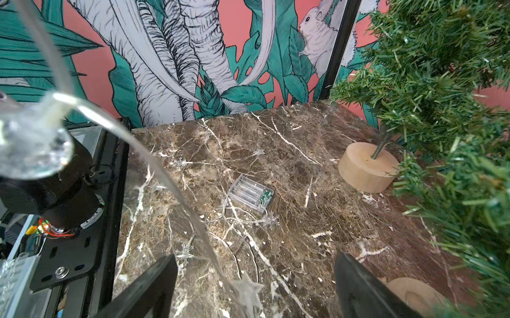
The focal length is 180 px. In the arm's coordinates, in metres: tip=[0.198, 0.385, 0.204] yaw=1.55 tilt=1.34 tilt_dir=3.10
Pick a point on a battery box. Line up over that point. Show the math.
Battery box: at (252, 196)
Where the gripper would land: below the image
Offset right in the image ~ 0.013 m
Offset up in the image ~ 0.191 m
Image right, in the arm's axes = (cos(yaw), sin(yaw)) = (cos(1.55), sin(1.55)) = (0.021, 1.000)
Image up, in the arm's axes = (-sin(yaw), cos(yaw)) = (-1.000, 0.021)
Move = offset right * image right + offset up * image up = 0.013 * (0.021, 1.000) + 0.191 * (-1.000, 0.021) = (-0.191, 0.017) m
New position = tip + move = (0.198, 0.385) + (-0.191, 0.017) = (0.007, 0.402) m
Distance to move = sqrt((-0.191)**2 + 0.017**2) = 0.192 m
Already lined up (within 0.02 m)? 0.192 >= 0.02, so no
